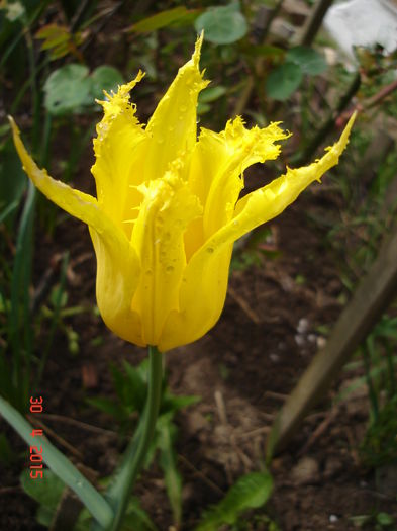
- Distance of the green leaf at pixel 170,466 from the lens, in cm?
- I'd say 33.8 centimetres.
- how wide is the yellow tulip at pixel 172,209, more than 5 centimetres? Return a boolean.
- true
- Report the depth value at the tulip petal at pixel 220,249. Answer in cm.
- About 21.4 centimetres from the camera.
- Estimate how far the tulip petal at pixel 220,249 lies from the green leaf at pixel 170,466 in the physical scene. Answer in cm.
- About 15.1 centimetres.
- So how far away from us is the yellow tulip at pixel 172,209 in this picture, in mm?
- Roughly 210 millimetres.
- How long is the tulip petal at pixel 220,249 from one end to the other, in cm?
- Probably 7.7 centimetres.
